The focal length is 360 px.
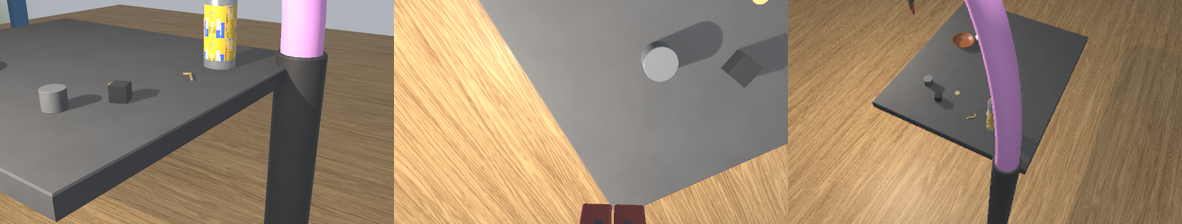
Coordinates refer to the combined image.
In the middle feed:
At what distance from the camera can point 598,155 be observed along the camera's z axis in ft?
1.408

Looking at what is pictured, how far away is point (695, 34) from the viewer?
0.377 m

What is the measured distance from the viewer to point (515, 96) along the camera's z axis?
121.6 cm

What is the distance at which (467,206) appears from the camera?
1379 mm

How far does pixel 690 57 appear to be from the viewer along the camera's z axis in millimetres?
385

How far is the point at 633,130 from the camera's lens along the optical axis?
0.417 m

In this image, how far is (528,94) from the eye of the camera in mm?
1212

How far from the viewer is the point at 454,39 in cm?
115.8

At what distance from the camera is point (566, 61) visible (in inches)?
15.39
